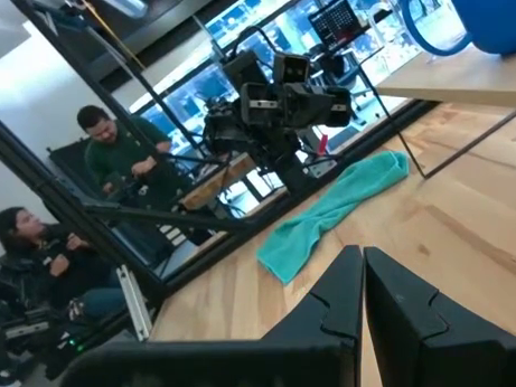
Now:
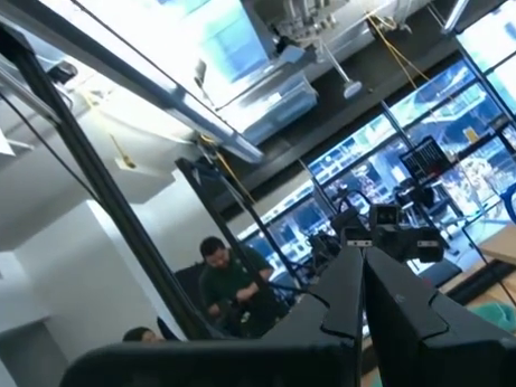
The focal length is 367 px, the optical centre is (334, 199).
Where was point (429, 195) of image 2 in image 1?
[339, 63]
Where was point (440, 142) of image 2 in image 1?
[353, 6]
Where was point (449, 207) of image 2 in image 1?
[358, 77]
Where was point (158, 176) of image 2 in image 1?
[1, 27]
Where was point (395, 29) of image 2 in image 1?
out of view
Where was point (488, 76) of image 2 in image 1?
out of view
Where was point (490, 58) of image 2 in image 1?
out of view
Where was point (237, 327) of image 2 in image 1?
[134, 200]
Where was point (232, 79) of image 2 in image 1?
out of view
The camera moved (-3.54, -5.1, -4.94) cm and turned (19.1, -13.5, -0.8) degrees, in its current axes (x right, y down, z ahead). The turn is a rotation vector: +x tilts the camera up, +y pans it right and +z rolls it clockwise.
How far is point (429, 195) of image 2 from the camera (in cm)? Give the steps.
Same point in image 1: (339, 63)
Lens distortion: small
Corrected for the turn = (339, 63) rotated by (-19.1, 13.5, 0.8) degrees = (426, 190)
Shift in y = 190 − 195 = -5 px, too small to triangulate
Estimated depth ≈ 439.4 cm
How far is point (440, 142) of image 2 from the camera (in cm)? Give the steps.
Same point in image 1: (353, 6)
Lens distortion: small
Corrected for the turn = (353, 6) rotated by (-19.1, 13.5, 0.8) degrees = (438, 140)
Shift in x = 438 − 440 = -2 px, too small to triangulate
Estimated depth ≈ 446.4 cm
